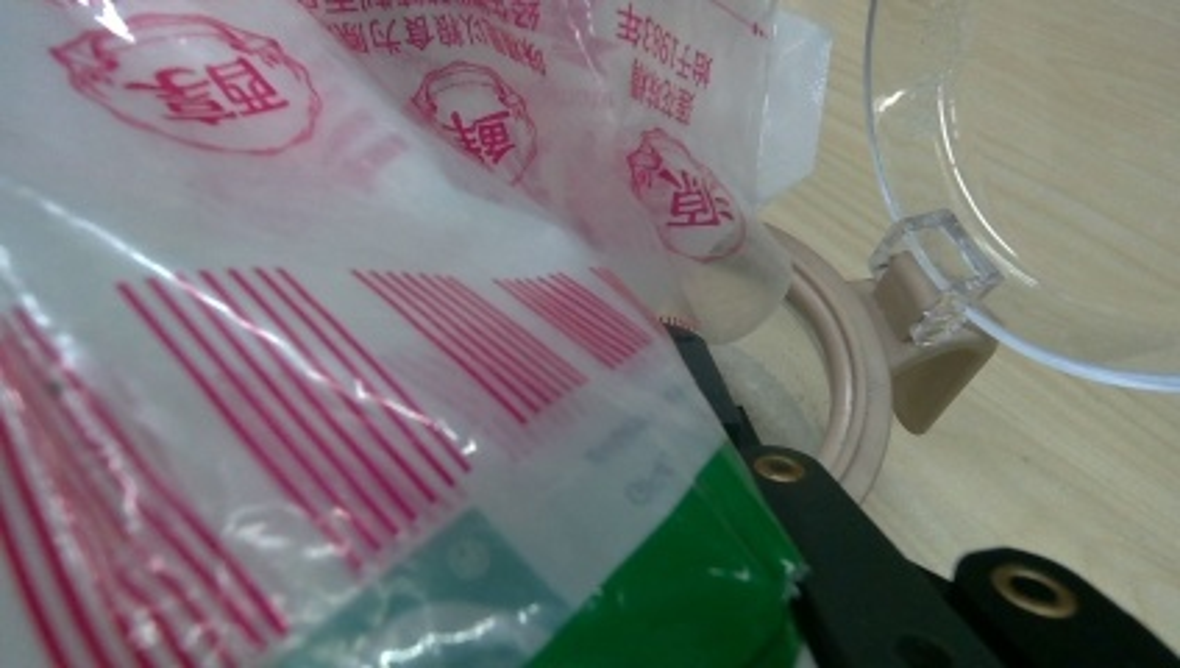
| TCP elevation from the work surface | 9 cm. |
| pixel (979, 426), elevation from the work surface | 0 cm. |
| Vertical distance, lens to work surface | 20 cm. |
